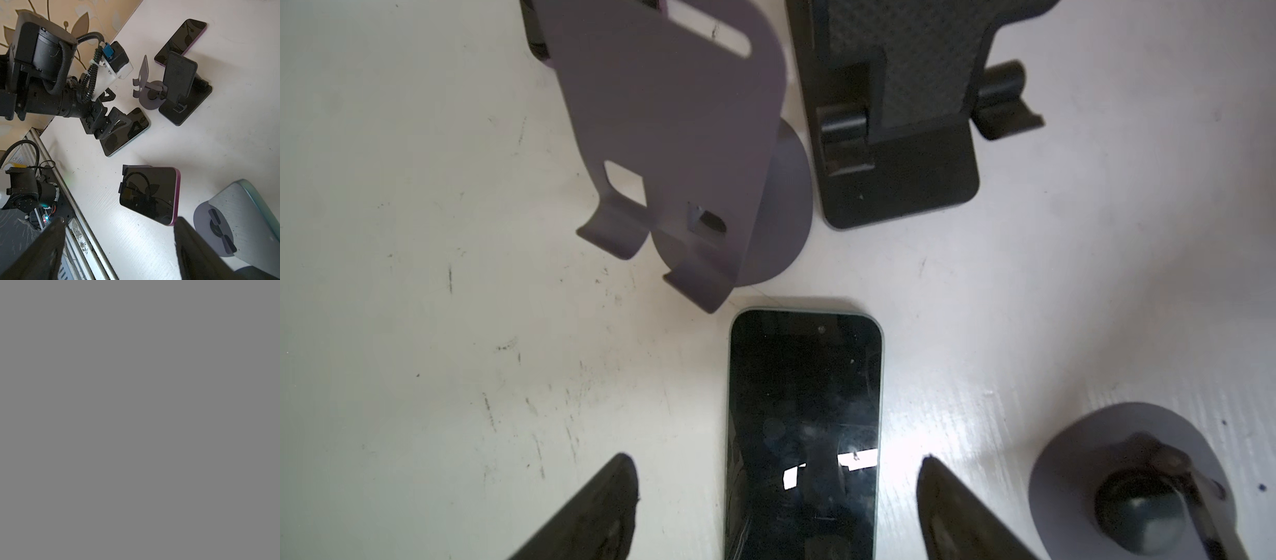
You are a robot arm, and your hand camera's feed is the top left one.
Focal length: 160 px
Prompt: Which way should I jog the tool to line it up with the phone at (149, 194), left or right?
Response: Right.

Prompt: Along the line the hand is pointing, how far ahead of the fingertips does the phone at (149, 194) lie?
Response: 11.7 cm.

